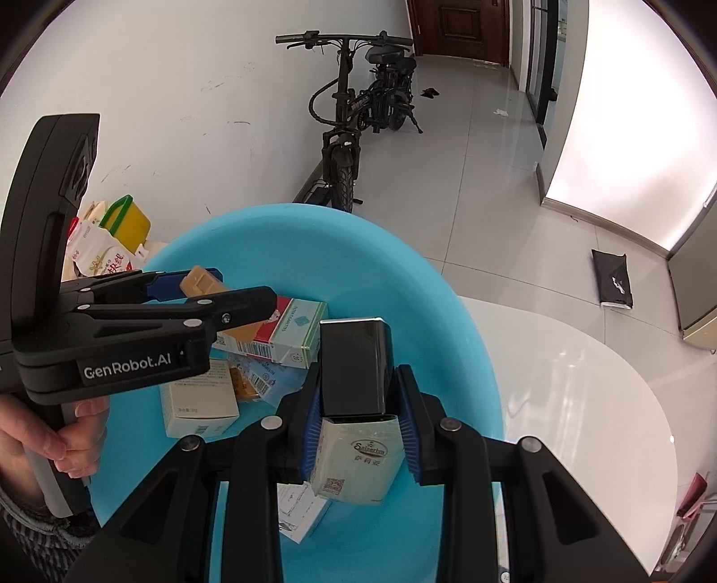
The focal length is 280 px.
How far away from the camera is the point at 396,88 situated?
1170mm

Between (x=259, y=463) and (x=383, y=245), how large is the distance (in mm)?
123

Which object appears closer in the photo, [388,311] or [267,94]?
[388,311]

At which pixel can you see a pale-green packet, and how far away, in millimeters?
(354, 462), 156 millimeters

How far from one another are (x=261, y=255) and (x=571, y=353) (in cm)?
29.1

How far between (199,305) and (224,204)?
1012mm

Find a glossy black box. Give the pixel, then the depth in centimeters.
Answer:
(356, 368), 10.4 centimeters

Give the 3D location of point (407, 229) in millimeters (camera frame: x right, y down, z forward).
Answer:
(227, -324, 1209)

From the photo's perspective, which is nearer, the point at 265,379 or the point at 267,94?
the point at 265,379

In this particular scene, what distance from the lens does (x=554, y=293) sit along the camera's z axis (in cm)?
92.4

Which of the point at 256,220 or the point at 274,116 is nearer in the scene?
the point at 256,220

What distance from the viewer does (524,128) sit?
1438 millimetres

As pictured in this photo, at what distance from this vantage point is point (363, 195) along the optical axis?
4.435 ft

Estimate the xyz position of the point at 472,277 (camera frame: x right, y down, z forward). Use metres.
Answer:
(0.468, -0.095, 1.042)

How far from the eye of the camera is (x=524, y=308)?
0.934 metres

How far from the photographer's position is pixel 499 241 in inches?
42.75

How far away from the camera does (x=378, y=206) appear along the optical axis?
1.298m

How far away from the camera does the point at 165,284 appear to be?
0.495 ft

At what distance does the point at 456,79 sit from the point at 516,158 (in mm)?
1488
